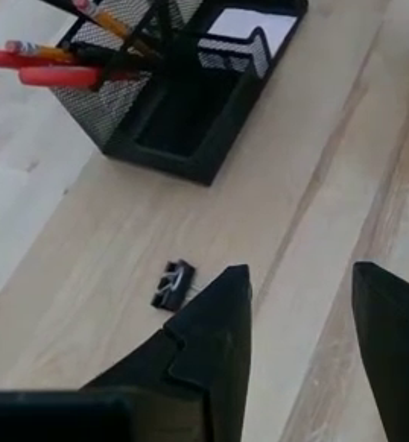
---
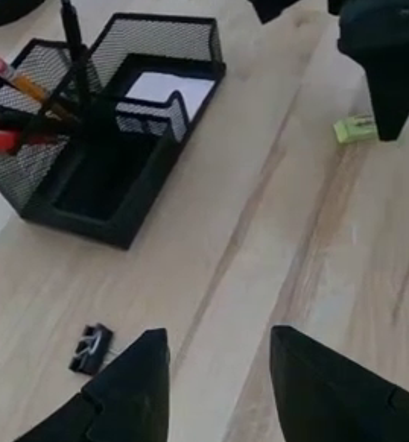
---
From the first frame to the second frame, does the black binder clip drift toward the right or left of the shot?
left
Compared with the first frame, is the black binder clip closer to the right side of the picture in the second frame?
no
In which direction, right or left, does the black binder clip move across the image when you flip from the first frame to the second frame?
left
